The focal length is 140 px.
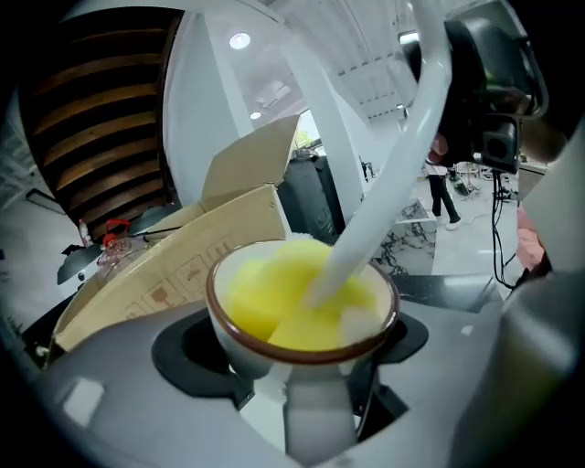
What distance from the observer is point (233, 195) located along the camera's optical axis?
0.429 meters

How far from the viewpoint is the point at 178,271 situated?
6.41 inches

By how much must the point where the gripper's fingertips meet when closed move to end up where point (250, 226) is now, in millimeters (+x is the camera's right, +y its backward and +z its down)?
(-91, -151, -62)

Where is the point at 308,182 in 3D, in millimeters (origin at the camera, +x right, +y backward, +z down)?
(102, -918, -334)

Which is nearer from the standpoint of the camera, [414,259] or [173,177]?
[414,259]

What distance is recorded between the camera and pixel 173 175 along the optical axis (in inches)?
56.59

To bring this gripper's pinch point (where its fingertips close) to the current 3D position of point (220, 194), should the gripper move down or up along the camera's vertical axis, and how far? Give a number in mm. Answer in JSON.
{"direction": "up", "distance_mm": 191}

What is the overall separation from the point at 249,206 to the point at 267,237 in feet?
0.261

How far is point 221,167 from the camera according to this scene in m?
0.528

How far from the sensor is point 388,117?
3.334m

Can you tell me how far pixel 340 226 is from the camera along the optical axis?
4.571ft

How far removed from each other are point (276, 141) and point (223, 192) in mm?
263

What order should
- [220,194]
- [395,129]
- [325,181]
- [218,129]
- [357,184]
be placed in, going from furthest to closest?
[395,129] > [325,181] > [357,184] > [218,129] > [220,194]

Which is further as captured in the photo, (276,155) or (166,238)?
(276,155)

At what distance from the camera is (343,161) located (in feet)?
3.491

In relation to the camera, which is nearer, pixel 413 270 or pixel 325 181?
pixel 413 270

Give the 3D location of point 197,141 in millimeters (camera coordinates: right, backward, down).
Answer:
(-631, -705, -591)

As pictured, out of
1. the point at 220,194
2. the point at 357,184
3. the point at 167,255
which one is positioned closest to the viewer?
the point at 167,255

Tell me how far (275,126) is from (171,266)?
0.466 m

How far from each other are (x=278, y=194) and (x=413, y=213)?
956 millimetres

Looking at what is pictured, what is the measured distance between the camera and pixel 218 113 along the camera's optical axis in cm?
50.0

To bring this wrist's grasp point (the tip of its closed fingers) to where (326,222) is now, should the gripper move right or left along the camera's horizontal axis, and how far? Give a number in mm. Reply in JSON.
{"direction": "right", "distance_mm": 247}

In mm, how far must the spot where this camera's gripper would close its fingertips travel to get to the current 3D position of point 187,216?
709

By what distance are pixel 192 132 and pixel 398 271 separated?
1.594 meters

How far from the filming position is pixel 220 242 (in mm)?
214

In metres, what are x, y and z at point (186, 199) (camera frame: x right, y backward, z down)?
(-1.291, -1.387, -0.372)

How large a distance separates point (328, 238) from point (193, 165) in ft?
3.973
